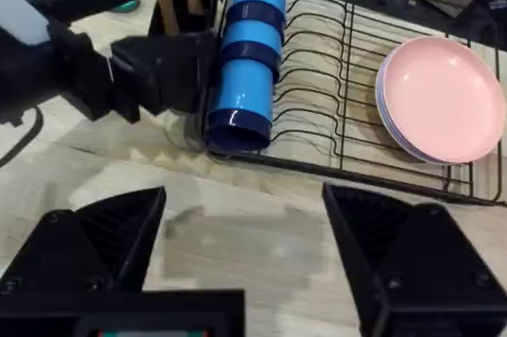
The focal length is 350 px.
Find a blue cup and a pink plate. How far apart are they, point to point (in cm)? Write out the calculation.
Blue cup: pixel (240, 118), depth ≈ 35.6 cm
Pink plate: pixel (445, 102), depth ≈ 47.3 cm
Gap across the image ≈ 28.2 cm
Depth gap = 47.3 - 35.6 = 11.7 cm
Straight-line distance = sqrt(gap across the image^2 + depth gap^2) = sqrt(28.2^2 + 11.7^2) = 30.5 cm
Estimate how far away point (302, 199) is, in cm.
44.5
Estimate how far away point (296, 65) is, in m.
0.487
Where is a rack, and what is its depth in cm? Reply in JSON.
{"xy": [333, 142], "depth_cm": 47.1}
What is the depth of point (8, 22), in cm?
20.1
